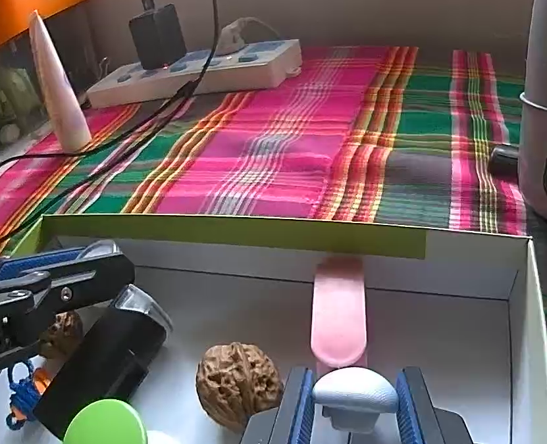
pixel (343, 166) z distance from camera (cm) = 23.2
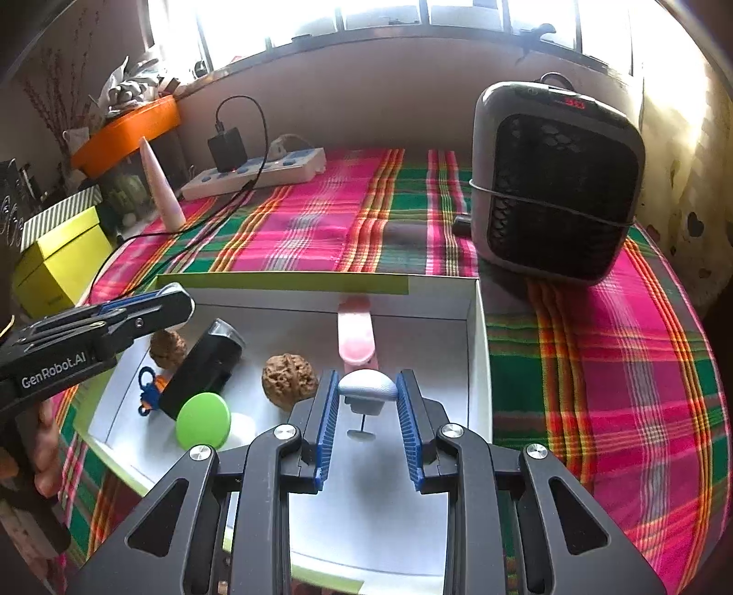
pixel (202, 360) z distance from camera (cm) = 13.8
